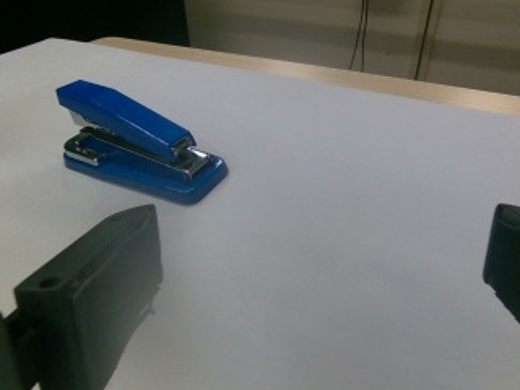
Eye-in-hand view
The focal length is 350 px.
Give me the width of the blue stapler, please. I need it in inches. -> Roughly 2.3in.
